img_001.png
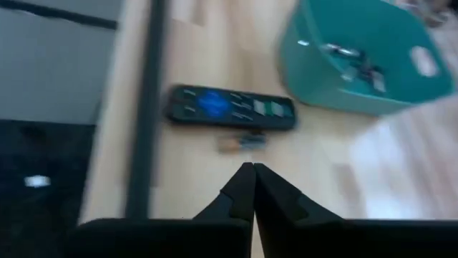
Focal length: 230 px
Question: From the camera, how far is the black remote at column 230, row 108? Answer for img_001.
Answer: 233 mm

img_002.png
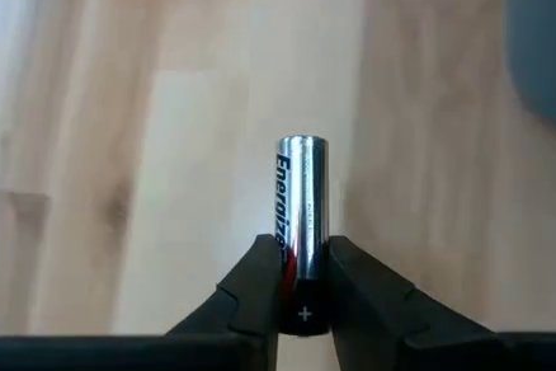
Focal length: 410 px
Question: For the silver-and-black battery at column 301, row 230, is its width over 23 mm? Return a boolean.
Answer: false

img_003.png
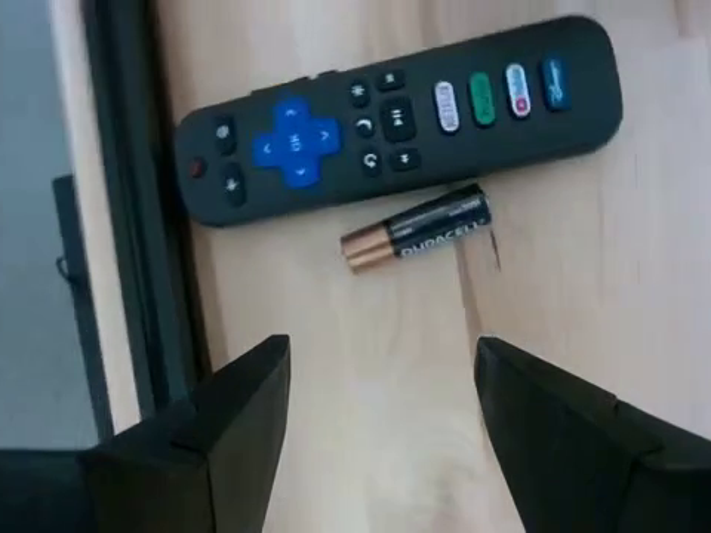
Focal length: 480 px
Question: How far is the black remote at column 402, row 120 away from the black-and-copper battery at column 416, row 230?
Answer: 34 mm

